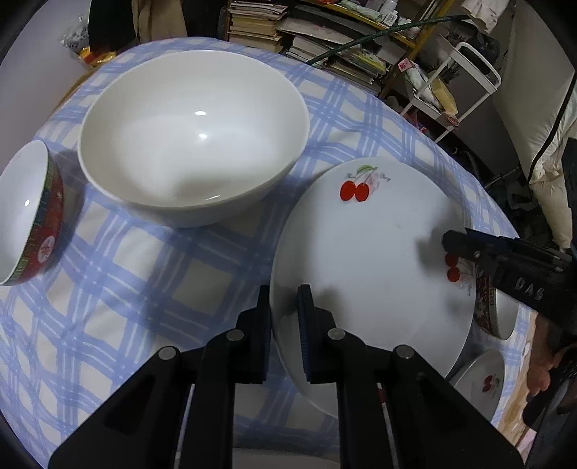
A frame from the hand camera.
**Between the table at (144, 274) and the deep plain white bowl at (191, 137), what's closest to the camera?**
The table

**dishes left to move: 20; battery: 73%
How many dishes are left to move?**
There are 20 dishes left to move.

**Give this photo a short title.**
Gripper Above a Cherry-Patterned Plate

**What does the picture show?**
A black gripper reaches over a white plate decorated with cherries, next to a white bowl and other dishes on a blue and white checked tablecloth.

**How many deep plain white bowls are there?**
Just one

